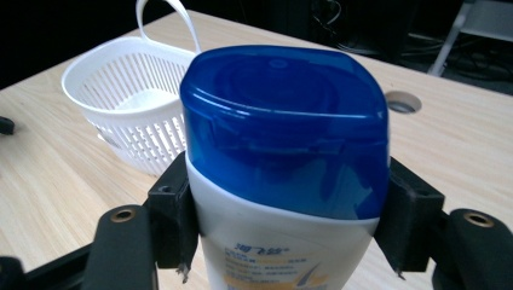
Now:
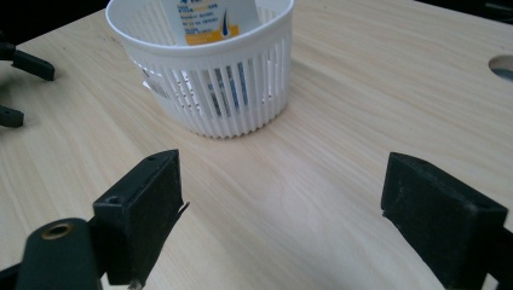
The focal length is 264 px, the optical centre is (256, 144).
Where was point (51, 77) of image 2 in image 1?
[10, 132]
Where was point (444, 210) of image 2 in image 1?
on the gripper
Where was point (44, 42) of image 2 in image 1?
[1, 99]
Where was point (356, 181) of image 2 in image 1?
hidden
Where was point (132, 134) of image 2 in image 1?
[90, 180]
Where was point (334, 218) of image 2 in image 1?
hidden
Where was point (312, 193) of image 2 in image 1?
hidden
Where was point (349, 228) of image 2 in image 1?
hidden
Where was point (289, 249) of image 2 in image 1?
hidden
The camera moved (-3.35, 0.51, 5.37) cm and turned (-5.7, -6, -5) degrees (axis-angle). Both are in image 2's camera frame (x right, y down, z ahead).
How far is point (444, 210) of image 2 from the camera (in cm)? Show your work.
In image 1: it moves with the camera, so can't triangulate
Depth ≈ 6.9 cm
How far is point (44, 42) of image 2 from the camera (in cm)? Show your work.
In image 1: (1, 99)
Lens distortion: small
With the camera's turn undone = (1, 99) rotated by (5.7, 6, 5) degrees = (50, 57)
Parallax in y = 57 - 42 = 15 px
Pixels from centre = 57 - 144 = -87 px
Depth = (focal length * move down - pixels from centre * move ahead) / parallax = (264 * 0.51 - (-87) * 5.37) / 15 = (134.64 - (-467.19)) / 15 = 601.83 / 15 = 40.1 cm
